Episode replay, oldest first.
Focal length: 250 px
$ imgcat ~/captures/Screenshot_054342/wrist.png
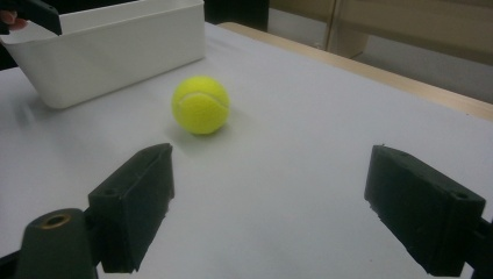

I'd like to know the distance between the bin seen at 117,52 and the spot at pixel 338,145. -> around 326 mm
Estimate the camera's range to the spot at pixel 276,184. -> around 252 mm
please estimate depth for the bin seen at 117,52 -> around 358 mm
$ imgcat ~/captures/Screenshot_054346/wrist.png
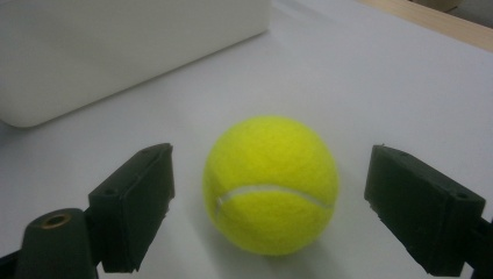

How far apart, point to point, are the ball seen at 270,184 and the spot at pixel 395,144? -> around 128 mm
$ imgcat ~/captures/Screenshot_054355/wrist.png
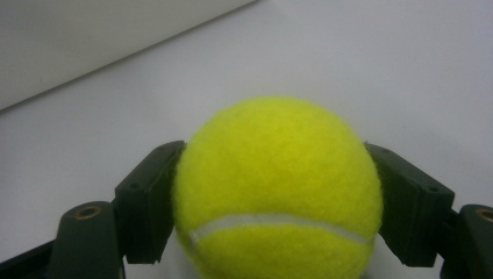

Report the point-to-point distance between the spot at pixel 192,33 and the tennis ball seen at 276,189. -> around 191 mm
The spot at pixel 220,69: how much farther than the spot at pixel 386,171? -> around 103 mm
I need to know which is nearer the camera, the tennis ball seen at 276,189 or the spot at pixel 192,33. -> the tennis ball seen at 276,189
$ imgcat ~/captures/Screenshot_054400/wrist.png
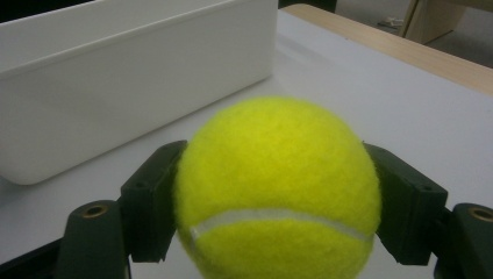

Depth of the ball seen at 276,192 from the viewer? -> around 63 mm
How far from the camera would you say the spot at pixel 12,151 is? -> around 177 mm
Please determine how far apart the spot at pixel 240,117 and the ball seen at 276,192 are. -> around 24 mm
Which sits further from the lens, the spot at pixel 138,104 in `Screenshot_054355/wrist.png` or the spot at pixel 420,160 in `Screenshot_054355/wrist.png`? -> the spot at pixel 138,104 in `Screenshot_054355/wrist.png`
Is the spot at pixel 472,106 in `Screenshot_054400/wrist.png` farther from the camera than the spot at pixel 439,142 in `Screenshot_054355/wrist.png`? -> yes
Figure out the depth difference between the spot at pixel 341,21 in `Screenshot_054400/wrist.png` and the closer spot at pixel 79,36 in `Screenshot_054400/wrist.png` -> around 212 mm
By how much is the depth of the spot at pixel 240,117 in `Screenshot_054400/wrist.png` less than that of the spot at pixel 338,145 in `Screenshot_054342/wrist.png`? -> 221 mm
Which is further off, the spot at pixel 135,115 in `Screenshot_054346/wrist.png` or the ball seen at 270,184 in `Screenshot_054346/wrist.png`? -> the spot at pixel 135,115 in `Screenshot_054346/wrist.png`
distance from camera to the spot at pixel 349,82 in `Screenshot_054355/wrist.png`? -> around 165 mm
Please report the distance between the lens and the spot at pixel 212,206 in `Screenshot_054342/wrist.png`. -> around 233 mm
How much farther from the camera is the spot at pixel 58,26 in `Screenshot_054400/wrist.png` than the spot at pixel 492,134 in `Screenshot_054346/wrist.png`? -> 39 mm
